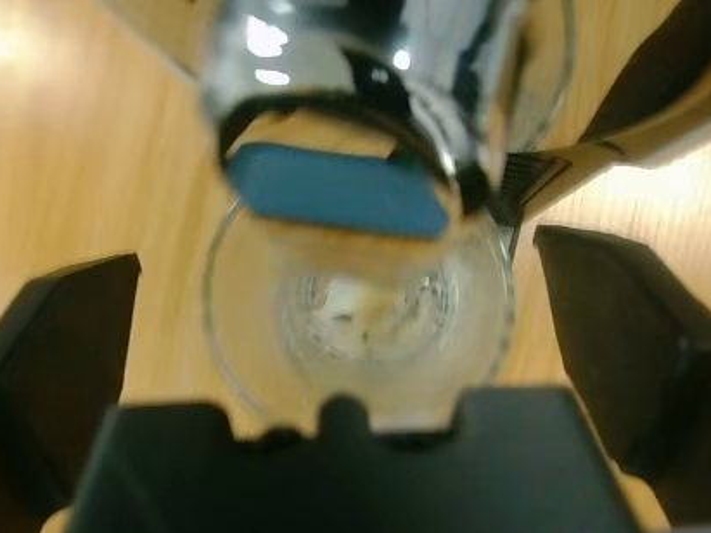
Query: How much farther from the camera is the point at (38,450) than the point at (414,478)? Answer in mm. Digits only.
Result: 27
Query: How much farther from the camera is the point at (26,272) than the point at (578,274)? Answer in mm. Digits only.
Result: 140
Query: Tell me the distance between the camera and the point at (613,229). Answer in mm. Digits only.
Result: 215
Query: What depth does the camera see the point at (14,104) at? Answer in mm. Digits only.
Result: 245
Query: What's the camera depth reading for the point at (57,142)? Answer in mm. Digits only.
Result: 242
